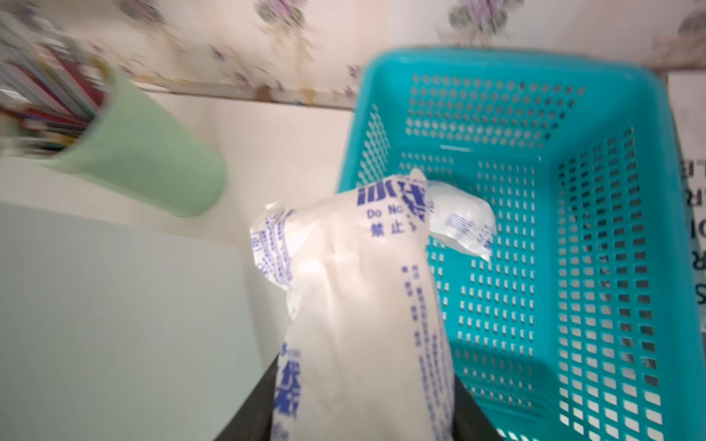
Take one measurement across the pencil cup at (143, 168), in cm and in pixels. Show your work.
Physical size ≈ 14.9 cm
Endpoints: (89, 125), (200, 213)
Apparent size = √((200 − 89)² + (213 − 125)²) = 142 px
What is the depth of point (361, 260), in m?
0.069
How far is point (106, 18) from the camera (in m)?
0.362
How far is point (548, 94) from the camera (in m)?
0.253
